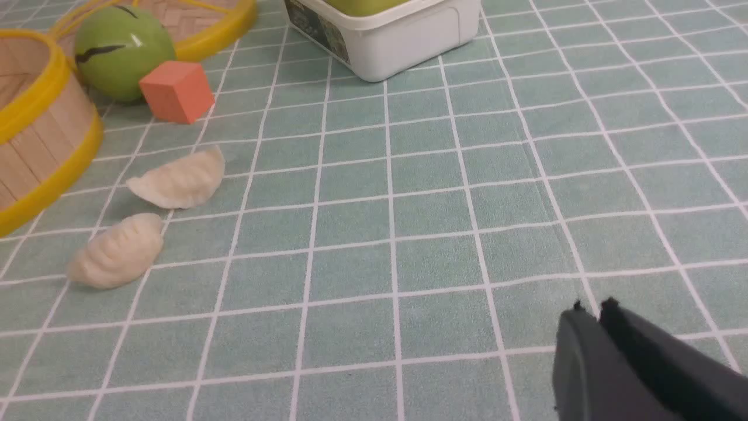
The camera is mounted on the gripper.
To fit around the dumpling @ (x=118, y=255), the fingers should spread 3.3 cm.
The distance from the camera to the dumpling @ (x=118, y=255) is 31.1 cm.
